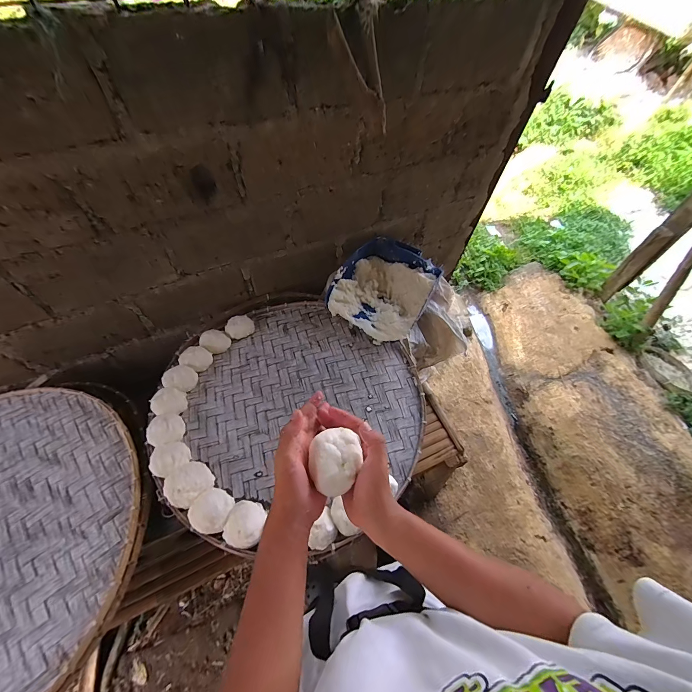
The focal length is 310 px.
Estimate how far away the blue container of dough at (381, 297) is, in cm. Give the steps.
Endpoints: (409, 245), (358, 328)
Real size: about 32.2 cm
Apparent size = sqrt((409 - 358)^2 + (328 - 245)^2) = 97 px
Depth = focal length * real size / apparent size = 310 * 32.2 / 97 = 102.9 cm
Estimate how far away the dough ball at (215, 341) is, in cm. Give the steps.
Endpoints: (198, 341), (231, 341)
Real size: about 10.3 cm
Apparent size = 231 - 198 = 33 px
Depth = focal length * real size / apparent size = 310 * 10.3 / 33 = 96.8 cm
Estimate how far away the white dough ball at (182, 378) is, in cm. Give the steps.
Endpoints: (161, 379), (198, 379)
Real size: about 10.4 cm
Apparent size = 198 - 161 = 37 px
Depth = focal length * real size / apparent size = 310 * 10.4 / 37 = 87.1 cm
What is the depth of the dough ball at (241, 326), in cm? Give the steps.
Endpoints: (224, 327), (255, 327)
Real size: about 10.1 cm
Apparent size = 255 - 224 = 31 px
Depth = focal length * real size / apparent size = 310 * 10.1 / 31 = 101.0 cm
